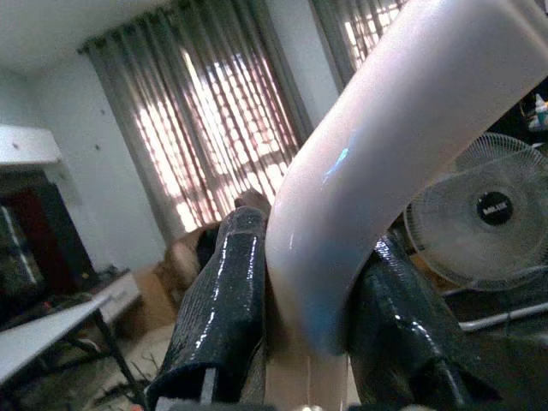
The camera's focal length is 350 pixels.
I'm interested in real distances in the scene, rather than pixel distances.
the spot at <331, 199> → the spot at <279, 253> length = 1.5 centimeters
lens-to-spot at <294, 198> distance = 6.6 centimeters
Euclidean the spot at <297, 342>–the spot at <294, 198> = 2.9 centimeters
the spot at <265, 252> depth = 7.3 centimeters
the spot at <318, 328> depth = 6.8 centimeters
real distance the spot at <265, 252> to the spot at <378, 259> = 2.3 centimeters
the spot at <378, 259> distance from lens = 6.6 centimeters
the spot at <297, 342> observed depth = 7.0 centimeters
